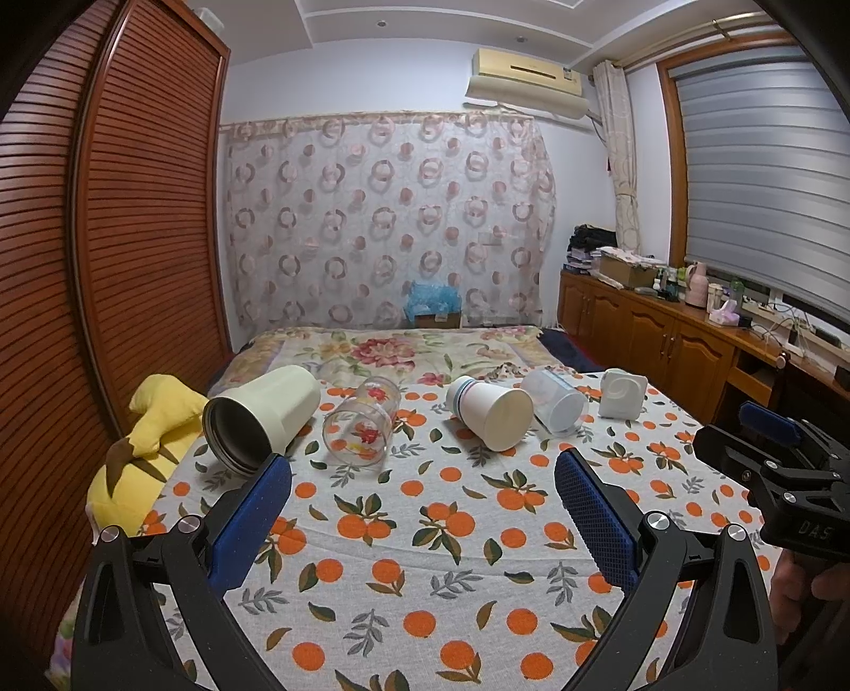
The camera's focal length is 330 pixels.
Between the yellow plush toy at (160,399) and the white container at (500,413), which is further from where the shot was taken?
the yellow plush toy

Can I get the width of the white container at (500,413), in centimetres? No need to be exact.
around 6 cm

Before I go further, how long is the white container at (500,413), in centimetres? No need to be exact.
around 10 cm

